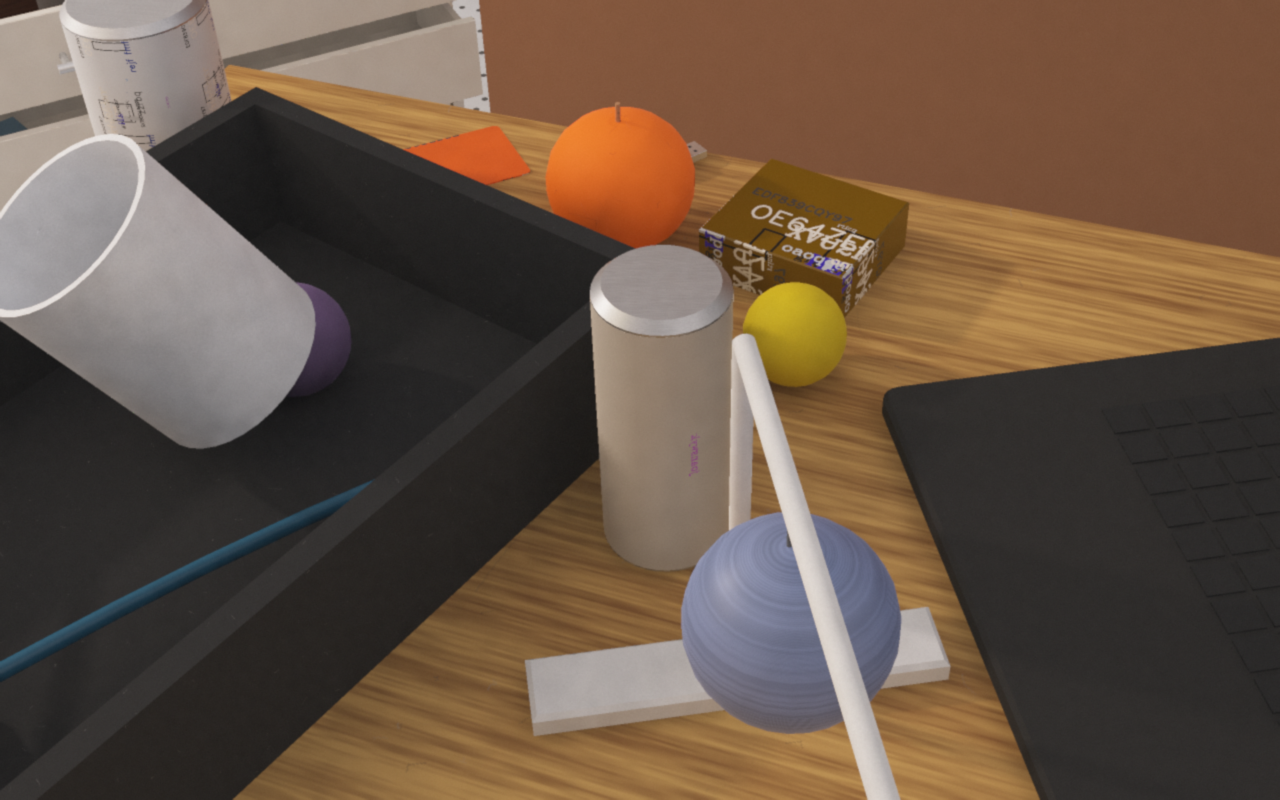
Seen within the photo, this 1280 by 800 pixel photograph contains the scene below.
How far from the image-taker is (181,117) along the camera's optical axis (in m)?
0.822

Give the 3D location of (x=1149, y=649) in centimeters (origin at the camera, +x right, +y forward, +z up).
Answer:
(19.4, 60.4, -9.5)

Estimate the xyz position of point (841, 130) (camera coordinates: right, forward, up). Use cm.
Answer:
(16.2, 127.3, 21.7)

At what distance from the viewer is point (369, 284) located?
801 mm

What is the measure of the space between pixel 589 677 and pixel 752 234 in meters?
0.269

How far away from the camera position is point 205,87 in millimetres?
825

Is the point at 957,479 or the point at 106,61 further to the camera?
the point at 106,61

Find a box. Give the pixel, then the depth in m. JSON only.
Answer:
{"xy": [805, 233], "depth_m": 0.780}

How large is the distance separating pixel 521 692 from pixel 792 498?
208 mm

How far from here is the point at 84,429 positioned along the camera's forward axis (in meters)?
0.726

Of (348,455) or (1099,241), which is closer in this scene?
(348,455)

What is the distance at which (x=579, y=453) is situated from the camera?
27.18 inches

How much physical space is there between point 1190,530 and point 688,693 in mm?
221

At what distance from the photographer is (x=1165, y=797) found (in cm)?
55.6

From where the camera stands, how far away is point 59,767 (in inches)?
19.74

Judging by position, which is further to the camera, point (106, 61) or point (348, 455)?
point (106, 61)

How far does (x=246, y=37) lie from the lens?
183.5cm

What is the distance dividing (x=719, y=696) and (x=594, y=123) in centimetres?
39.2

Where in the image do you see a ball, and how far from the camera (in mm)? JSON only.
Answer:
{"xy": [797, 333], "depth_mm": 706}
